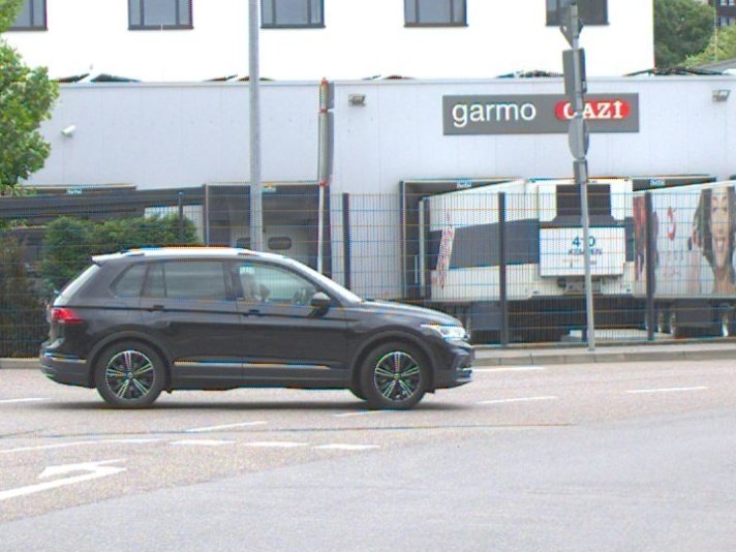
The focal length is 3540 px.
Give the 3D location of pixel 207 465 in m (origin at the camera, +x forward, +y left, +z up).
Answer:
(27.97, 1.27, -1.49)

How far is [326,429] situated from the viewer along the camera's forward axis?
109 feet

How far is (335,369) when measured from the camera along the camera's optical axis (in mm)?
35985

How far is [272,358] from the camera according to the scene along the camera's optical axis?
35.9m

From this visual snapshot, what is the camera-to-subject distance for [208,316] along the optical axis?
118 feet

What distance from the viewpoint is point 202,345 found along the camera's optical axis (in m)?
35.9

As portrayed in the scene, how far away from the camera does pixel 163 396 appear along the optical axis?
35.8m

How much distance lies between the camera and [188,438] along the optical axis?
104 ft

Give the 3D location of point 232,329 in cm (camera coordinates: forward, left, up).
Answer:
(3587, 137, -53)

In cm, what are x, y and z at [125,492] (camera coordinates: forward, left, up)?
(2481, 170, -151)

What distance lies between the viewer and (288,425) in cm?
3411

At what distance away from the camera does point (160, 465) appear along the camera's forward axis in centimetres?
2791
